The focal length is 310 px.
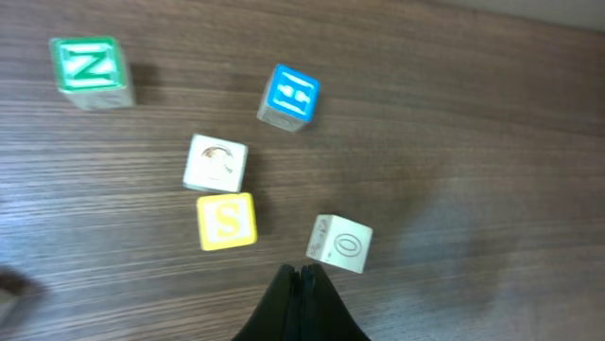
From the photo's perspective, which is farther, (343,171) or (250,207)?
(343,171)

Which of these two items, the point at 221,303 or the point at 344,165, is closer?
the point at 221,303

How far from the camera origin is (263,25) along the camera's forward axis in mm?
234

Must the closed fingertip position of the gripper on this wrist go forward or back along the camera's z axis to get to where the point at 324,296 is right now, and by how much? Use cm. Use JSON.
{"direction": "back", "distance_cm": 2.5}

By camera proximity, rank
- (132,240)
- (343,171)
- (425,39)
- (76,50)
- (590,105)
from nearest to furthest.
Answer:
(76,50), (132,240), (343,171), (425,39), (590,105)

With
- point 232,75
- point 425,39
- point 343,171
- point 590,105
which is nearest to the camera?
point 232,75

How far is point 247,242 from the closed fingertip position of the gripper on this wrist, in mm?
86

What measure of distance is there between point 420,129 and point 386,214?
3.27 inches

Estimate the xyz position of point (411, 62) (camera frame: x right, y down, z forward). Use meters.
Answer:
(0.097, -0.098, 0.276)

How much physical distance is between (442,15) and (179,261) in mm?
318

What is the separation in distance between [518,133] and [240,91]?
27.6 cm

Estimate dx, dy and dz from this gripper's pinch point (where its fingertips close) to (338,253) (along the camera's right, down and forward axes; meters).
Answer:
(0.023, 0.018, 0.099)

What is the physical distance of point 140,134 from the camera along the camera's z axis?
19.3 centimetres

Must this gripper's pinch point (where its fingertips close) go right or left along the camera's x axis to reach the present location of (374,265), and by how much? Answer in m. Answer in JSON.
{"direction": "right", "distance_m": 0.055}

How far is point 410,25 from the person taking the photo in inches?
11.13

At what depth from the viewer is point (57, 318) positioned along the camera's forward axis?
169mm

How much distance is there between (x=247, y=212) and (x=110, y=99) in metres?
0.103

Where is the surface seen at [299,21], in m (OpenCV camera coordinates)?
(-0.004, -0.120, 0.246)

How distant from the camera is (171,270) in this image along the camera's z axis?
7.51 inches

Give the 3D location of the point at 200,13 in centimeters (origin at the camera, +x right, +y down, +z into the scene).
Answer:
(-7.5, -11.5, 22.3)

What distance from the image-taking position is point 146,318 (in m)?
0.182

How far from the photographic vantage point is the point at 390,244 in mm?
241

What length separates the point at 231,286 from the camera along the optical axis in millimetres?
200

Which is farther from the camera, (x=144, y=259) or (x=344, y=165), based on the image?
(x=344, y=165)

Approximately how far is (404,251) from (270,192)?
11.7cm

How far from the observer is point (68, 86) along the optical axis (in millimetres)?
159

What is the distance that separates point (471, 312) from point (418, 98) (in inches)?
7.41
